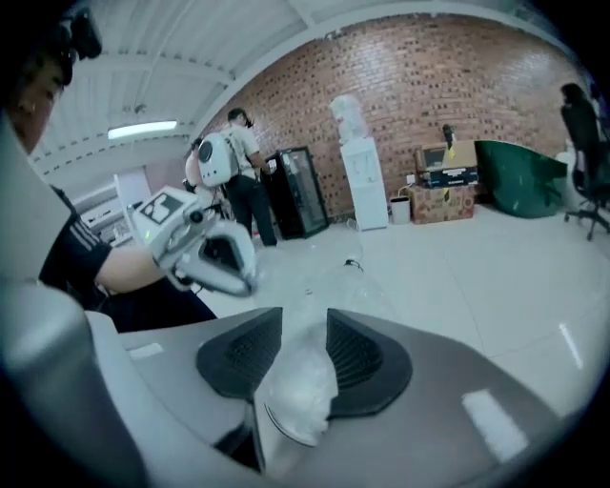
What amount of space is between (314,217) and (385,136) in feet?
4.175

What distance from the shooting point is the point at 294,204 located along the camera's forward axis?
5.476 feet

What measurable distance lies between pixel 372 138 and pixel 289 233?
1.421 meters

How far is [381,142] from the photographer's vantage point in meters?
1.301

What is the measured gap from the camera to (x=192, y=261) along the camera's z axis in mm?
140

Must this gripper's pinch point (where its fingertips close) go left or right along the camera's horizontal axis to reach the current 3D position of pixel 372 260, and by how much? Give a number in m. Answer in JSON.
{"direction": "right", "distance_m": 0.475}

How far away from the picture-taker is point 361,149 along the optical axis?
3.594 ft

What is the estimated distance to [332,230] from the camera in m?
1.754

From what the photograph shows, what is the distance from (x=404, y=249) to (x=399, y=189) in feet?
2.981

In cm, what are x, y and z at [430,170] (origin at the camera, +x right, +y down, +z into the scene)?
(109.5, -60.5, 94.9)

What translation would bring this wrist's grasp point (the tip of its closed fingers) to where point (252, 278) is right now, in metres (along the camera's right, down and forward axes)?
(-0.046, -0.013, 0.029)

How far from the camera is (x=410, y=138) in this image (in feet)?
3.766

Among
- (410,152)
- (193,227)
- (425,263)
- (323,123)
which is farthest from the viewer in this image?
(323,123)

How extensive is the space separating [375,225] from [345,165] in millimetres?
653

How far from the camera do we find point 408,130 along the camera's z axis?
43.79 inches

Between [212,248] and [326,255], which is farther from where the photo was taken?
[326,255]

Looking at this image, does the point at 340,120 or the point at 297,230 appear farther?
the point at 297,230

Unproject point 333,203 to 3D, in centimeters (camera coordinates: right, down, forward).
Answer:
(37.2, -47.6, 186.8)

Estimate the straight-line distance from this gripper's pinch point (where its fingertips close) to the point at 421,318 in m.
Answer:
0.662

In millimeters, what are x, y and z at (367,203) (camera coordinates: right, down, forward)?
(597, -342, 1296)

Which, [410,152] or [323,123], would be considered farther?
[323,123]

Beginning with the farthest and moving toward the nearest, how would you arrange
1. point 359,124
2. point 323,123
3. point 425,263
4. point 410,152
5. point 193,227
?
point 323,123, point 410,152, point 359,124, point 425,263, point 193,227

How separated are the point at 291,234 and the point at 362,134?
1.408 metres

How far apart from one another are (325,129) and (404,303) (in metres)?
1.859

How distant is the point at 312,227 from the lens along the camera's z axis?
181.7 centimetres

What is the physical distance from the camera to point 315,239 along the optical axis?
165.2cm

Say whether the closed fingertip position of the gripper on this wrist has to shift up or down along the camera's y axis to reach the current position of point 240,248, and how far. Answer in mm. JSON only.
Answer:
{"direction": "up", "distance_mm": 42}
